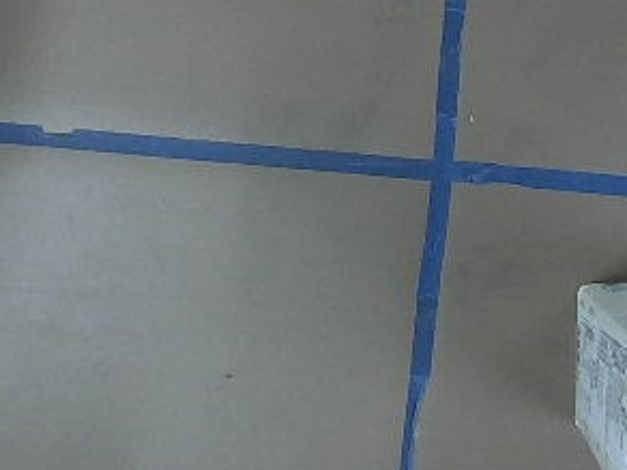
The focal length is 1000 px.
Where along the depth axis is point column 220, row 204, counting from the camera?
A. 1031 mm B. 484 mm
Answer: B. 484 mm
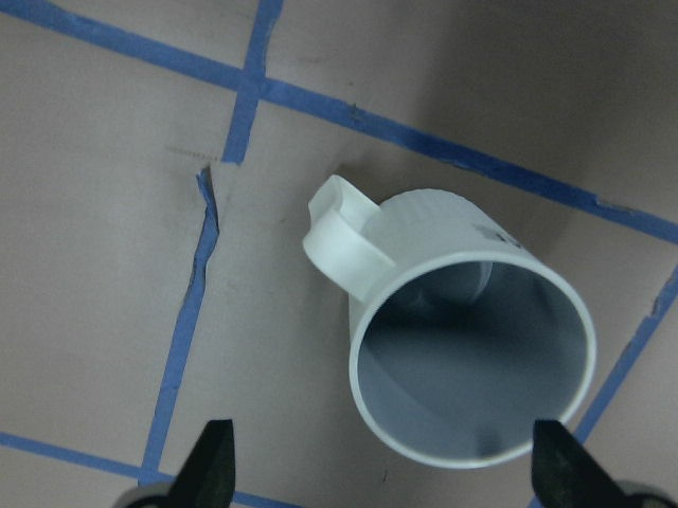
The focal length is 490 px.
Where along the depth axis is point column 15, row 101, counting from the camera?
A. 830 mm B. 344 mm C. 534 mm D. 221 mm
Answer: D. 221 mm
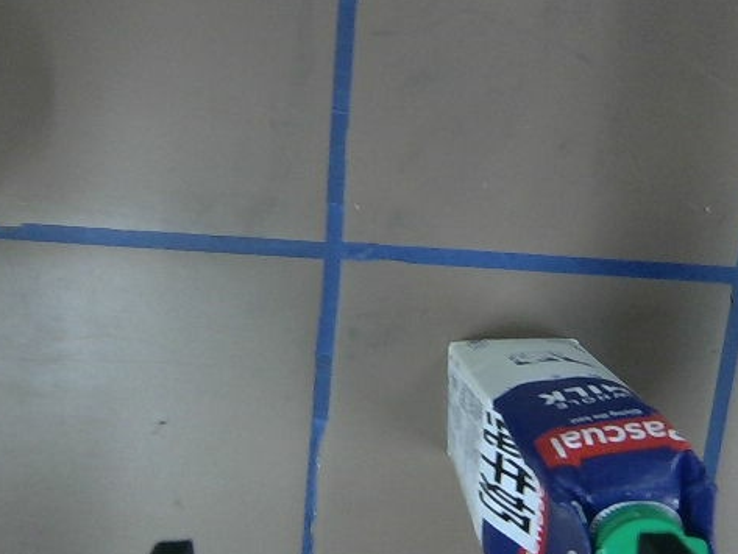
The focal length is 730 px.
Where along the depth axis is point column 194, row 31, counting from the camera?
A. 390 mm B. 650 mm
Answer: A. 390 mm
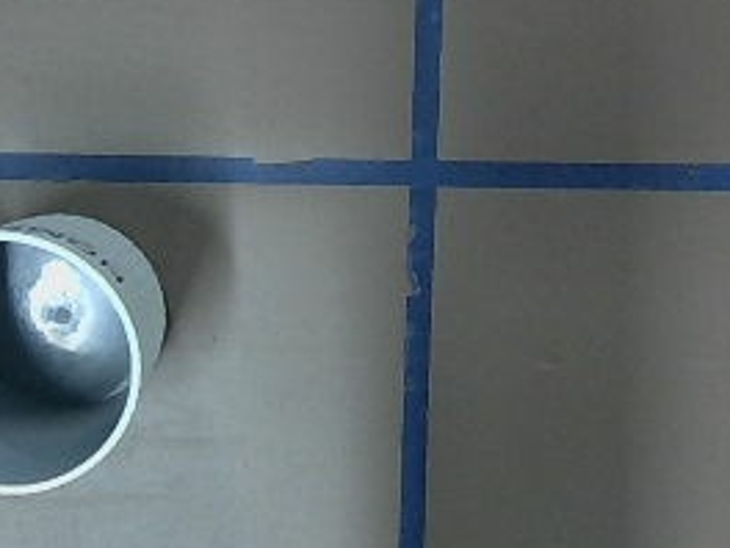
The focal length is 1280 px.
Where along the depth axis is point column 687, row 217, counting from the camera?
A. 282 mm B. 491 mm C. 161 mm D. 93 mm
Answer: B. 491 mm
